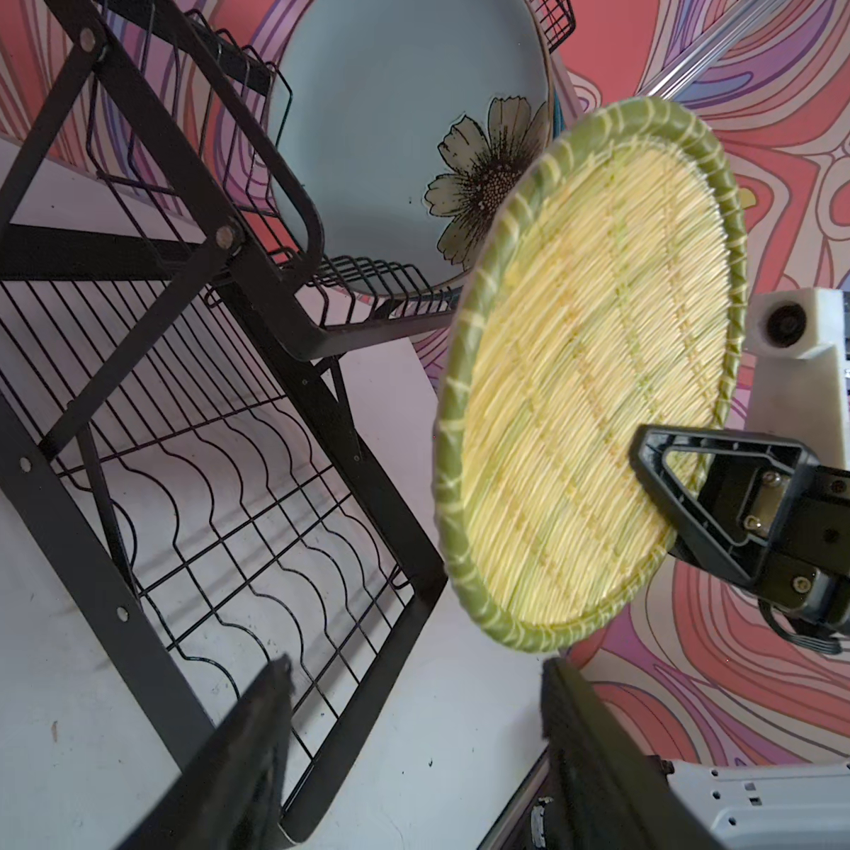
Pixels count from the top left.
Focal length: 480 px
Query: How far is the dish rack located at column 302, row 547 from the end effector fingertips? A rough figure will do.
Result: 38 centimeters.
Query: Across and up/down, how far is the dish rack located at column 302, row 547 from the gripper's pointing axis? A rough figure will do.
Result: Left 10 centimeters, then down 22 centimeters.
